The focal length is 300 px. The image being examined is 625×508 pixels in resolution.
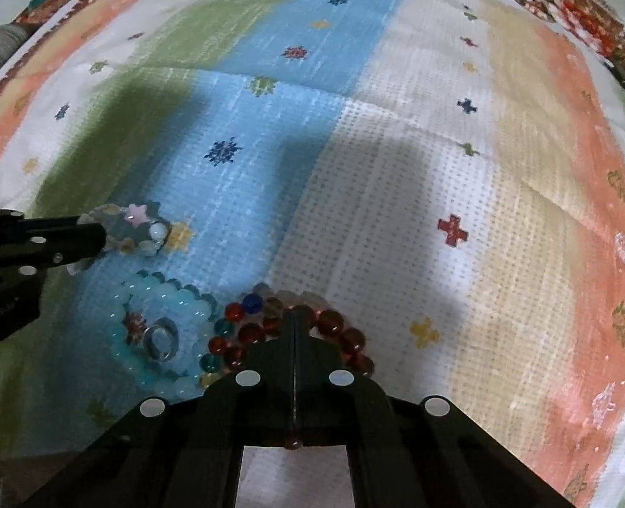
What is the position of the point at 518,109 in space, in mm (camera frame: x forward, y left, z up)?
(192, -177, 120)

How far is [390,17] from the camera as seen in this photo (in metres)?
0.227

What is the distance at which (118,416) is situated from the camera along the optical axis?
0.124 metres

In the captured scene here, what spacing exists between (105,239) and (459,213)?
19.5 cm

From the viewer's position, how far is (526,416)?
127 millimetres

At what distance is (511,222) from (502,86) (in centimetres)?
14.3

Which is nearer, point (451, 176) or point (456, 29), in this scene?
point (451, 176)

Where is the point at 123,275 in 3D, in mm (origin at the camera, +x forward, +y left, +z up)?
(148, 107, -13)

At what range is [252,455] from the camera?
0.403 ft

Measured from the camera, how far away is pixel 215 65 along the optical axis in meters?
0.199

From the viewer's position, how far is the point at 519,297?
0.146 metres

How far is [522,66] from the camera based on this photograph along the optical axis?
0.216m

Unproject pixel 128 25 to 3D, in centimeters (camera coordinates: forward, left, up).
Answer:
(22.8, 21.0, 26.5)

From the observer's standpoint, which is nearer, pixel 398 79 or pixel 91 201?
pixel 91 201

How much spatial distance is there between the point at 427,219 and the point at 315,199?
62mm

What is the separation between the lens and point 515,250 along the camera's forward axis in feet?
0.502

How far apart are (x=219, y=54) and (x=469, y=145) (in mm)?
207

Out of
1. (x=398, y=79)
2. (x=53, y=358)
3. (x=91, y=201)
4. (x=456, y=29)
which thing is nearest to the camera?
(x=53, y=358)

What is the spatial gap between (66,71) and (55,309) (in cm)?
27.4

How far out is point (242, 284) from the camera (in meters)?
0.149

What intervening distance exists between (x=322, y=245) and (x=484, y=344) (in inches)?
4.07

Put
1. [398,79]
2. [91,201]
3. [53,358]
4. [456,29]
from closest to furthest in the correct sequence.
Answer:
[53,358], [91,201], [398,79], [456,29]

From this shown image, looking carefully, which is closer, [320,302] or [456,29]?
[320,302]
